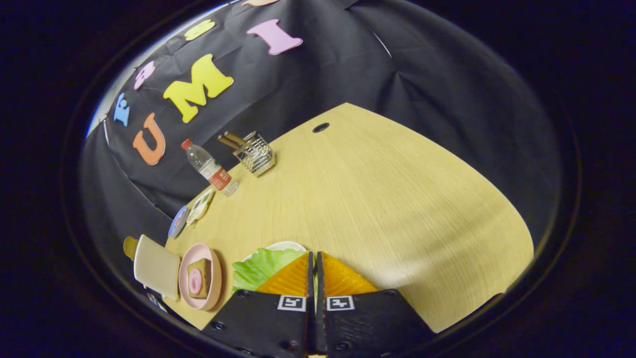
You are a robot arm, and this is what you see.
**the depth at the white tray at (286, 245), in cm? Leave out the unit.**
19.2

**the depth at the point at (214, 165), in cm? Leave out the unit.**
39.7

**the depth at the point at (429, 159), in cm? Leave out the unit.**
19.7

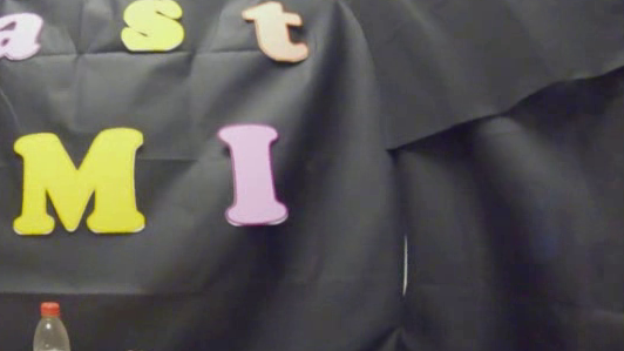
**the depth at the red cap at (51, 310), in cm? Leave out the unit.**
43.9

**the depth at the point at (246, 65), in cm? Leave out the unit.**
107.4

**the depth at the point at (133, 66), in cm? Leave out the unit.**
96.4

